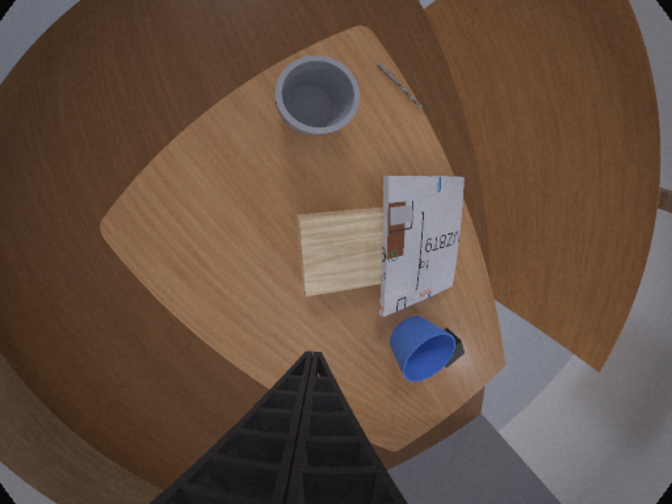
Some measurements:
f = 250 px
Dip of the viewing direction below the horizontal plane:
65 degrees
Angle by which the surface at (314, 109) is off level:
0 degrees
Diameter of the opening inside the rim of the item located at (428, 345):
6.9 cm
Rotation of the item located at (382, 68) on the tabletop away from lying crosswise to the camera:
39 degrees
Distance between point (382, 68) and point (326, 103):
6.7 cm
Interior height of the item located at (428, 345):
4.5 cm
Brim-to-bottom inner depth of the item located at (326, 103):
4.1 cm
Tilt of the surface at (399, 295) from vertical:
77 degrees
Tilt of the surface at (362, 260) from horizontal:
0 degrees
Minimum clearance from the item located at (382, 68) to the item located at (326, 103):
5.5 cm
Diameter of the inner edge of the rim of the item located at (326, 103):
5.0 cm
